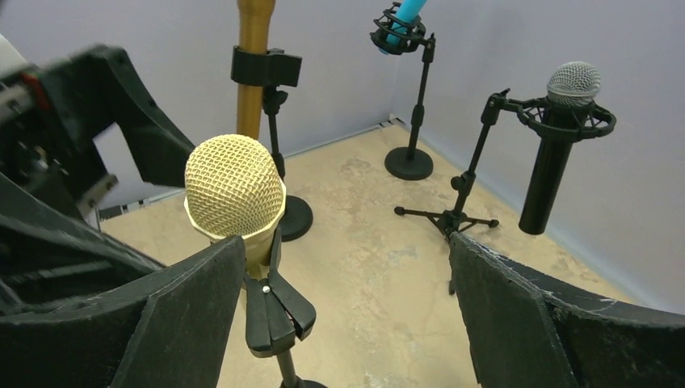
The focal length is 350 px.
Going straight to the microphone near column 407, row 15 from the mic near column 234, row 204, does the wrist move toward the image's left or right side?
right
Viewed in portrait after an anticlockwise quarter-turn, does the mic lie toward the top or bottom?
bottom
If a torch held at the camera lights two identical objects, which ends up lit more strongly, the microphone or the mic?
the mic
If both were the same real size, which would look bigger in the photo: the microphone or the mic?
the mic
